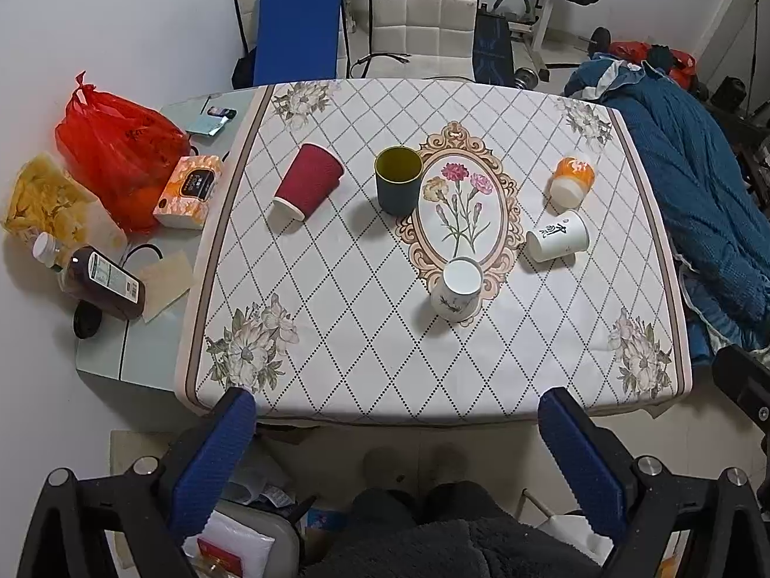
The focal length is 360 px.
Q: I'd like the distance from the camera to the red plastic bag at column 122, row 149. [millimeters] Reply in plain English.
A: The distance between the lens and the red plastic bag at column 122, row 149 is 478 mm.
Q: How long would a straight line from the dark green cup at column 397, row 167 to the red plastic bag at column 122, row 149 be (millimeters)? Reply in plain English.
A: A string stretched from the dark green cup at column 397, row 167 to the red plastic bag at column 122, row 149 would measure 508 mm.
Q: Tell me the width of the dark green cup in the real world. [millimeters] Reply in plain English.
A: For the dark green cup, the width is 64 mm.
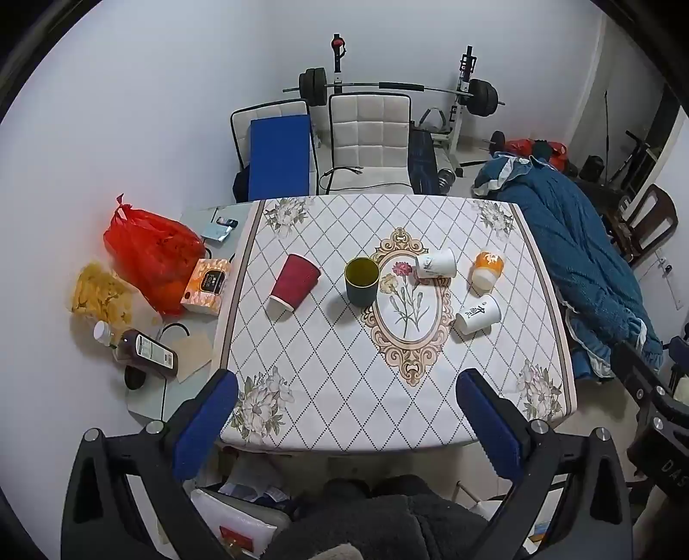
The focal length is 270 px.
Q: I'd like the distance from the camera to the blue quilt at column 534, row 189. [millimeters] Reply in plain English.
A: The distance between the lens and the blue quilt is 1332 mm.
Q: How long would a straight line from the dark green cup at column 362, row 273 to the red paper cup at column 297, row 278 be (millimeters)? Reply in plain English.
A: A string stretched from the dark green cup at column 362, row 273 to the red paper cup at column 297, row 278 would measure 139 mm.
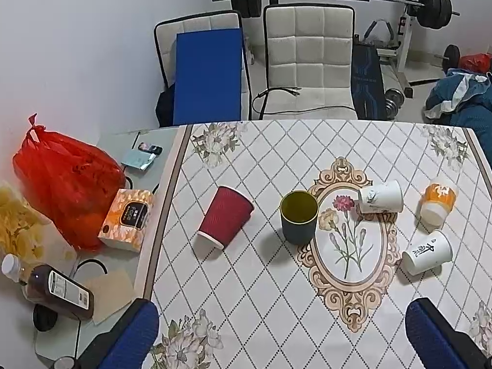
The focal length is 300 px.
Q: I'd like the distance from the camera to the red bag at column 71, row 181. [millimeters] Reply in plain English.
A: The distance between the lens and the red bag at column 71, row 181 is 553 mm.
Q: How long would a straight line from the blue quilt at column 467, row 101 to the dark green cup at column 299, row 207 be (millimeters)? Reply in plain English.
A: A string stretched from the blue quilt at column 467, row 101 to the dark green cup at column 299, row 207 would measure 1567 mm.
